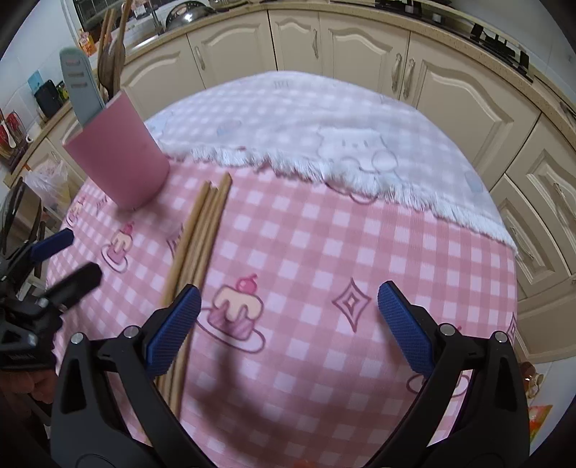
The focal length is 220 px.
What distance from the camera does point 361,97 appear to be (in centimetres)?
24.1

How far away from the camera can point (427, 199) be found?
0.520 ft

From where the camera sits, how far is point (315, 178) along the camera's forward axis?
7.17 inches

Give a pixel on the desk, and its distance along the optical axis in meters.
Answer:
(324,230), 0.161 meters

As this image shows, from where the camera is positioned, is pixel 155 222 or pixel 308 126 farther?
pixel 308 126

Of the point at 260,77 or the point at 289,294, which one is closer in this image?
the point at 289,294

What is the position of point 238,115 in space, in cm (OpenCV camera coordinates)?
(-6.3, -13.1, 24.7)

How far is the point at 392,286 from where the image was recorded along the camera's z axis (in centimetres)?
10.4

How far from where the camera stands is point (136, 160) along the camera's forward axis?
0.547 feet

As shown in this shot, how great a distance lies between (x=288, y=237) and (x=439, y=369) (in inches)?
5.14

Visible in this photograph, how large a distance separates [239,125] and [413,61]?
57.1 cm

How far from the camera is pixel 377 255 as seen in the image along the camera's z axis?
14.7cm

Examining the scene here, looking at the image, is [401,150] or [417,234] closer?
[417,234]

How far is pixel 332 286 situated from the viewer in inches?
5.53

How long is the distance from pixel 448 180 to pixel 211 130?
261 millimetres

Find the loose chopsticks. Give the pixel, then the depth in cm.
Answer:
[202,230], 16.9 cm

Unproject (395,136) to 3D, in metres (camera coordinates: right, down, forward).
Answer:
(0.109, -0.088, 0.200)

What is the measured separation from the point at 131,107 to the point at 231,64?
1.066 meters

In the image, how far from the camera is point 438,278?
0.131 meters
